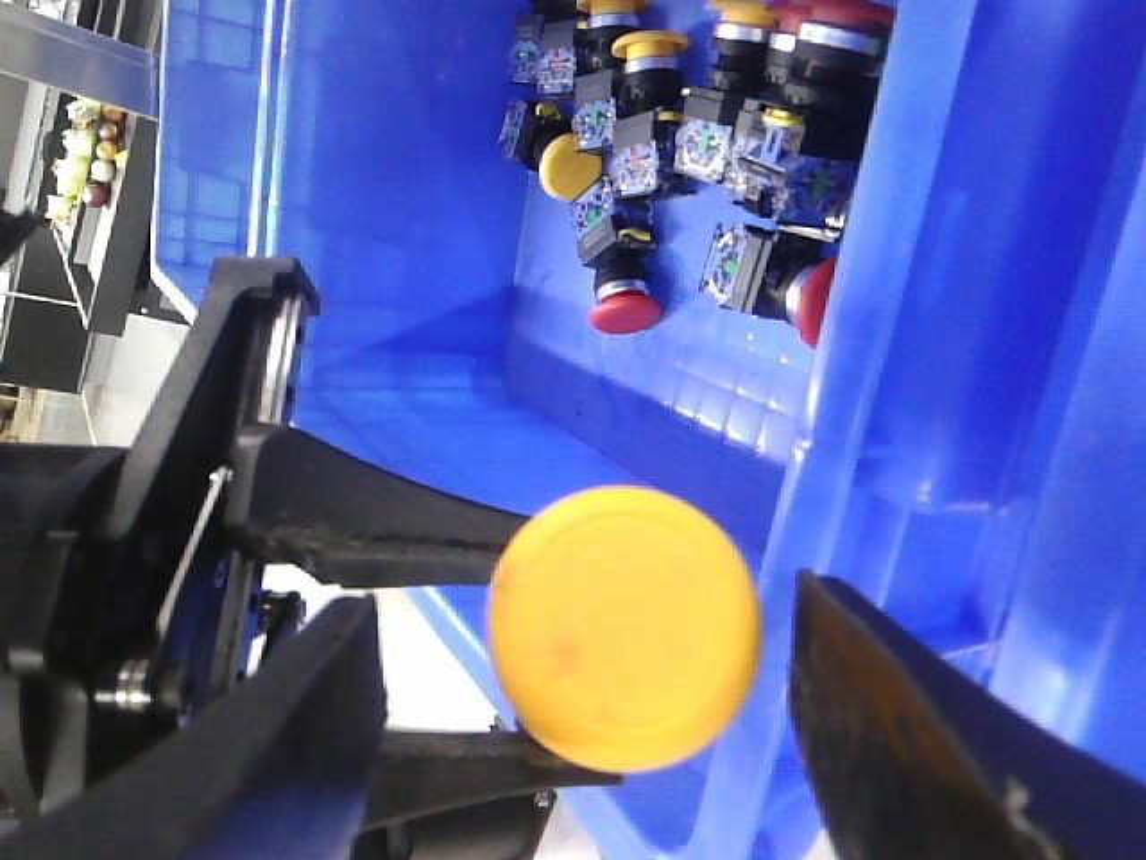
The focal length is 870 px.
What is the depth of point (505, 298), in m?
0.556
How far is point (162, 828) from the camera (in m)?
0.067
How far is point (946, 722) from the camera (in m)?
0.079
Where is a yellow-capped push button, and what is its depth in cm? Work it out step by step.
Location: (566, 169)
Opposite edges: (546, 148), (587, 188)
Span in the image = √((587 - 546)² + (188 - 148)²) = 57 px
Real span ≈ 3.0 cm
Depth = focal length × real span / span in the image = 870 × 3.0 / 57 = 45.8 cm
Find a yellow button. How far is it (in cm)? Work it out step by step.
Location: (622, 595)
Opposite edges: (624, 488), (624, 771)
Span in the image = 771 - 488 = 283 px
Real span ≈ 3.6 cm
Depth = focal length × real span / span in the image = 870 × 3.6 / 283 = 11.1 cm
